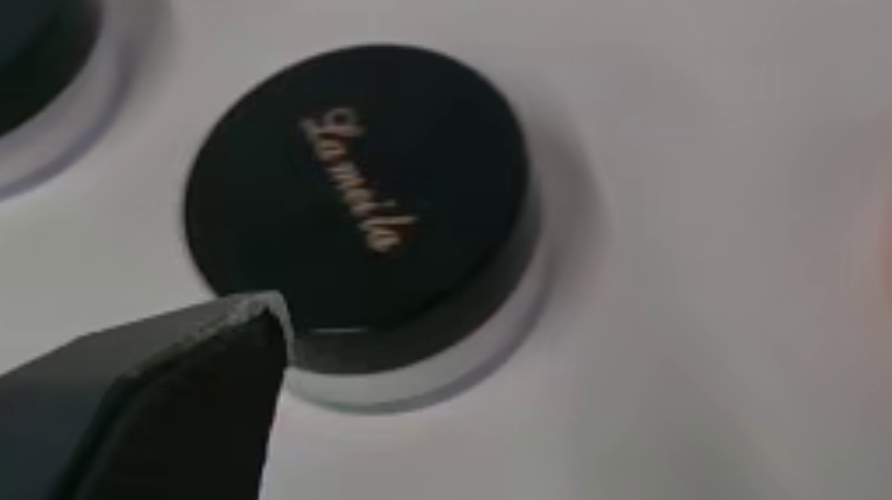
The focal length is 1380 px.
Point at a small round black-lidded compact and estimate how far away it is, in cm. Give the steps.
Location: (358, 190)
Edges: (270, 81), (495, 363)
Span in the image = sqrt((495 - 270)^2 + (363 - 81)^2) = 361 px
True span ≈ 5.5 cm
Depth = focal length * true span / span in the image = 1380 * 5.5 / 361 = 21.0 cm
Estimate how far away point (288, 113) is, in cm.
20.6
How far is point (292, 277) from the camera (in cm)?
19.1
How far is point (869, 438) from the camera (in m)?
0.19
